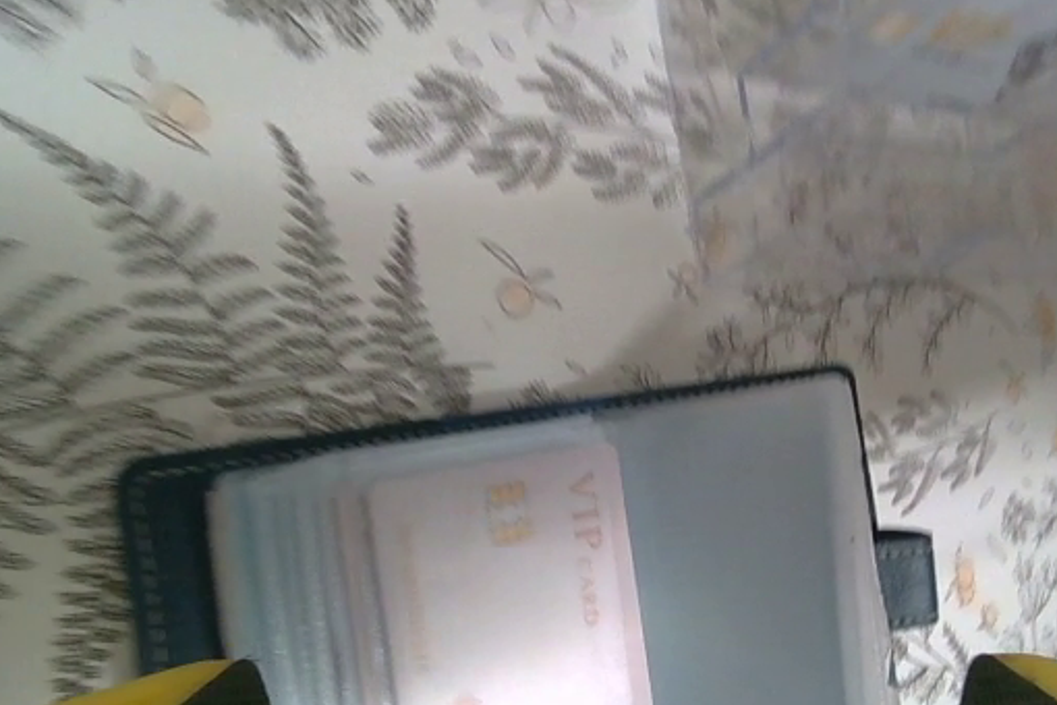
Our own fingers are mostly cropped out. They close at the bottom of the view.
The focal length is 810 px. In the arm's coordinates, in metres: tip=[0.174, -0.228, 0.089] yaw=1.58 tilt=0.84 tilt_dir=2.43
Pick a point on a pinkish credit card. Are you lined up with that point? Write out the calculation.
Pinkish credit card: pixel (519, 668)
Going straight down, the gripper lands at: (403, 633)
Error right in the image ≈ 0.024 m
Error up in the image ≈ -0.009 m
Image right, in the arm's axes = (cos(yaw), sin(yaw)) = (cos(1.58), sin(1.58)) = (-0.009, 1.000)
Image up, in the arm's axes = (-sin(yaw), cos(yaw)) = (-1.000, -0.009)
Move = error right × image right + error up × image up = 0.024 × (-0.009, 1.000) + (-0.009) × (-1.000, -0.009) = (0.009, 0.024) m
Target = tip + move = (0.174, -0.228) + (0.009, 0.024) = (0.183, -0.204) m
Length of the move = √(0.009² + 0.024²) = 0.026 m
Lined up (within 0.02 m)? 0.026 ≥ 0.02, so no
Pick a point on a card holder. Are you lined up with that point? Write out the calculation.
Card holder: pixel (757, 585)
Going straight down, the gripper lands at: (403, 633)
Error right in the image ≈ 0.063 m
Error up in the image ≈ 0.005 m
Image right, in the arm's axes = (cos(yaw), sin(yaw)) = (cos(1.58), sin(1.58)) = (-0.009, 1.000)
Image up, in the arm's axes = (-sin(yaw), cos(yaw)) = (-1.000, -0.009)
Move = error right × image right + error up × image up = 0.063 × (-0.009, 1.000) + 0.005 × (-1.000, -0.009) = (-0.006, 0.063) m
Target = tip + move = (0.174, -0.228) + (-0.006, 0.063) = (0.168, -0.165) m
Length of the move = √((-0.006)² + 0.063²) = 0.063 m
Lined up (within 0.02 m)? 0.063 ≥ 0.02, so no
